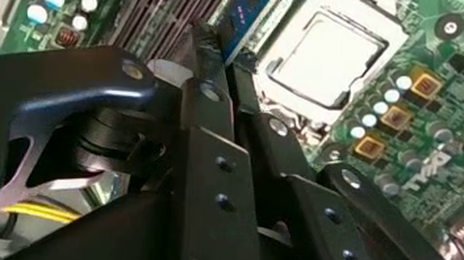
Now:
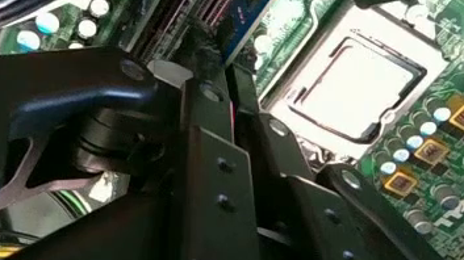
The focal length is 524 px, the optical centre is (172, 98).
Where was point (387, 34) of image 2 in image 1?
[353, 10]
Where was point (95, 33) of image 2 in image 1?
[96, 8]
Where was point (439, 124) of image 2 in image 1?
[402, 92]
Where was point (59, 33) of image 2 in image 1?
[64, 9]
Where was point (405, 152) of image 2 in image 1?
[372, 118]
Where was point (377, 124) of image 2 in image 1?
[347, 92]
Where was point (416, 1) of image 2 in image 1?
out of view
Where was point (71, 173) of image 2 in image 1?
on the gripper
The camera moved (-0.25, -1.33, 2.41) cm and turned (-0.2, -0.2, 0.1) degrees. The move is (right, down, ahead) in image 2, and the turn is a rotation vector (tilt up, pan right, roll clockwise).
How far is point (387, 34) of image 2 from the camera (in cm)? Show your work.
In image 1: (353, 10)
Lens distortion: small
With the camera's turn undone = (353, 10) rotated by (0.2, 0.2, -0.1) degrees = (355, 8)
Shift in x = 355 − 387 = -32 px
Pixels from centre = 355 − 172 = 183 px
Depth = (focal length × move right − pixels from centre × move ahead) ÷ shift = (524 × (-0.25) − 183 × 2.41) ÷ (-32) = (-131 − 441.03) ÷ (-32) = -572.03 ÷ (-32) = 17.9 cm
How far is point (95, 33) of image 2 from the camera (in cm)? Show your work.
In image 1: (96, 8)
Lens distortion: small
With the camera's turn undone = (96, 8) rotated by (0.2, 0.2, -0.1) degrees = (98, 6)
Shift in y = 6 − 33 = -27 px
Pixels from centre = 6 − 98 = -92 px
Depth = (focal length × move down − pixels from centre × move ahead) ÷ shift = (524 × (-1.33) − (-92) × 2.41) ÷ (-27) = (-696.92 − (-221.72)) ÷ (-27) = -475.2 ÷ (-27) = 17.6 cm
